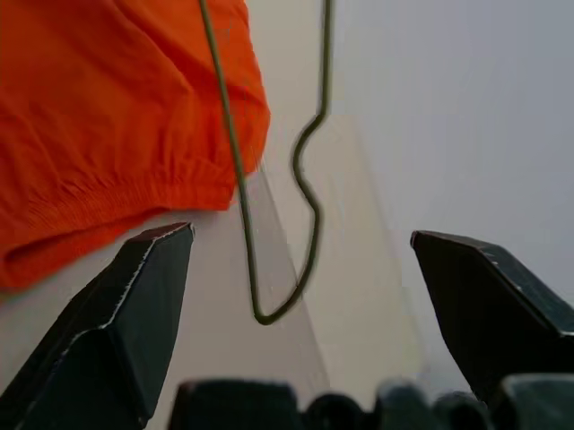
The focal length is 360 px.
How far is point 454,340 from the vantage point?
0.082m

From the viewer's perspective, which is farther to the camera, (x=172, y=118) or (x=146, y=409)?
(x=172, y=118)

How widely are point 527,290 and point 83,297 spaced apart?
8.0 cm

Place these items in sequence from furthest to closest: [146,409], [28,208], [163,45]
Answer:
[163,45] > [28,208] > [146,409]

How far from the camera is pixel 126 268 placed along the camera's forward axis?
6.8cm

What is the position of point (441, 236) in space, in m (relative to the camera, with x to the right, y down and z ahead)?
(0.041, 0.006, 0.091)

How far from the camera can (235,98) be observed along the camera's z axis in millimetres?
321

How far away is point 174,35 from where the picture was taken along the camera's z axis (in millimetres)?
280

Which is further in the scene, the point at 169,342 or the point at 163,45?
the point at 163,45

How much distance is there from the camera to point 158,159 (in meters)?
0.270

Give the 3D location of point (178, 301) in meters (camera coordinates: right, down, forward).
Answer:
(-0.026, 0.022, 0.090)

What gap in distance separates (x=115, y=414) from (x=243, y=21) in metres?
0.358

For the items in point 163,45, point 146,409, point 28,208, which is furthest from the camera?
point 163,45

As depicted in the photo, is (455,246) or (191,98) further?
(191,98)

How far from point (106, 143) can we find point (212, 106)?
0.323 ft

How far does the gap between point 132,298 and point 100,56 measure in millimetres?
253

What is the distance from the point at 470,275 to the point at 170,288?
0.066m

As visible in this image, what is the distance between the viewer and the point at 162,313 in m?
0.076

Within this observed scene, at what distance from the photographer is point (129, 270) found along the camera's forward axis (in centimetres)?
6.8

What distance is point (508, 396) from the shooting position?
0.051 metres

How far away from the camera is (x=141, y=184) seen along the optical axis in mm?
257

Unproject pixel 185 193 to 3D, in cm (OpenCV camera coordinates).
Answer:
(-7.9, -1.7, 28.6)

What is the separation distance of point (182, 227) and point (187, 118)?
0.693 ft
